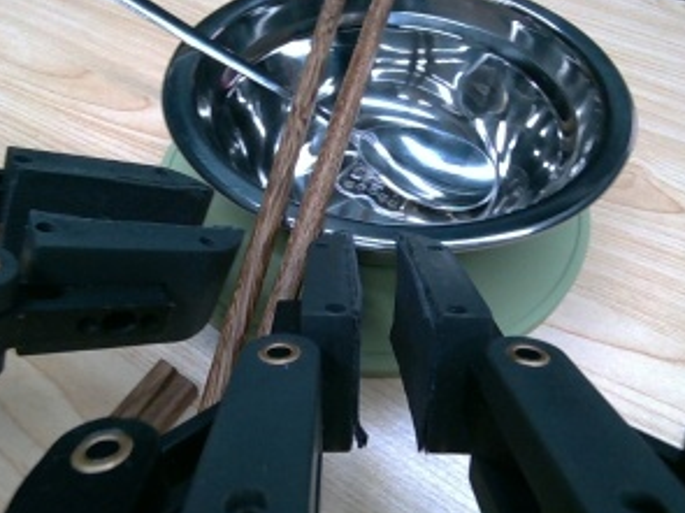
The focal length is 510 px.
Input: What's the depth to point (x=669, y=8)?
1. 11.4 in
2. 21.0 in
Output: 1. 11.4 in
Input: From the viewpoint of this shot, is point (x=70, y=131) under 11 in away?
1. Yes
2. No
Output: 1. Yes
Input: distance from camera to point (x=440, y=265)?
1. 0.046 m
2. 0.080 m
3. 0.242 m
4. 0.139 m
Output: 2. 0.080 m
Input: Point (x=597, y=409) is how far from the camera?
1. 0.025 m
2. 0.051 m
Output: 2. 0.051 m
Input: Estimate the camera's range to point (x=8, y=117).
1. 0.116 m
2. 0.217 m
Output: 2. 0.217 m
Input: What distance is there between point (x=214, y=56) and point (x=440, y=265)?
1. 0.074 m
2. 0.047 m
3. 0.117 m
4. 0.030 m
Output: 3. 0.117 m
